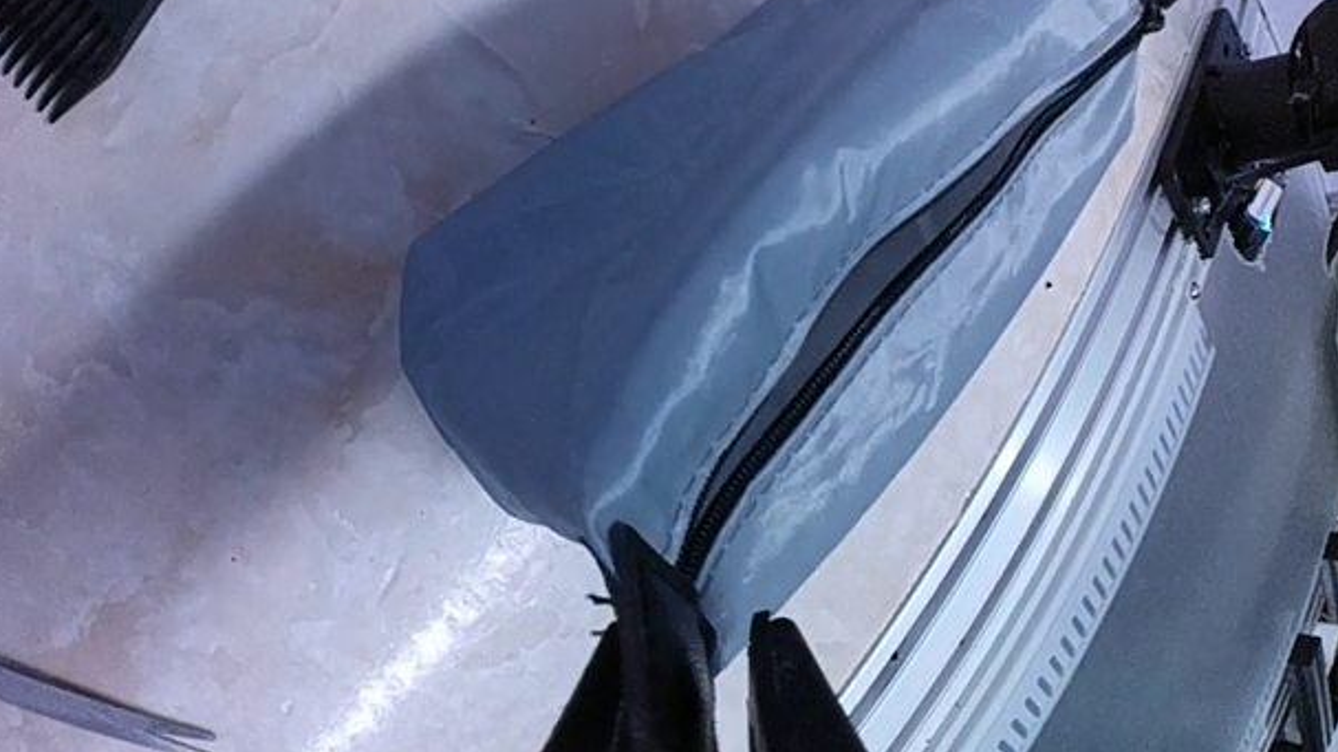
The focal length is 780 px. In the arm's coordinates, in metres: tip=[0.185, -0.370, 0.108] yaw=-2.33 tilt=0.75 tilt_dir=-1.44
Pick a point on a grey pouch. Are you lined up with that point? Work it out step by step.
Grey pouch: at (693, 334)
Going straight down, the gripper lands at: (490, 509)
Error right in the image ≈ -0.002 m
Error up in the image ≈ 0.042 m
Image right, in the arm's axes = (cos(yaw), sin(yaw)) = (cos(-2.33), sin(-2.33)) = (-0.688, -0.725)
Image up, in the arm's axes = (-sin(yaw), cos(yaw)) = (0.725, -0.688)
Move = error right × image right + error up × image up = -0.002 × (-0.688, -0.725) + 0.042 × (0.725, -0.688) = (0.032, -0.027) m
Target = tip + move = (0.185, -0.370) + (0.032, -0.027) = (0.217, -0.397) m
Distance to move = √(0.032² + (-0.027)²) = 0.042 m
Lined up (within 0.02 m)? 0.042 ≥ 0.02, so no
